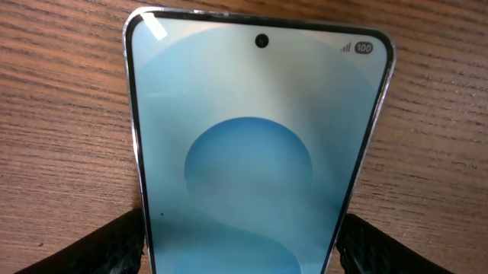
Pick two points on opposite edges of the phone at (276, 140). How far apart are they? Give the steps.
Real span ≈ 7.2 cm
Edge pixels: (133, 140), (368, 140)
Apparent span = 368 − 133 = 235 px
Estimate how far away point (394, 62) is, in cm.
7.1
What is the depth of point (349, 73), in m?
0.067
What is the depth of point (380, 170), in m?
0.089
